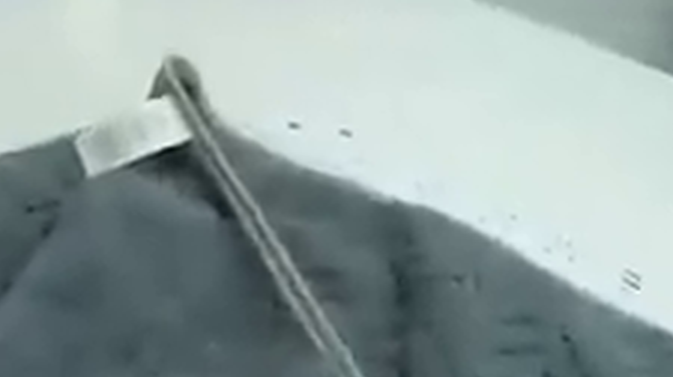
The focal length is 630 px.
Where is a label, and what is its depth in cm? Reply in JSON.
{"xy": [136, 139], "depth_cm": 29.7}
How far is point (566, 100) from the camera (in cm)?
55.2
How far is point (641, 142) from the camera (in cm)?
49.1
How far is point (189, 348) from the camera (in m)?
0.215
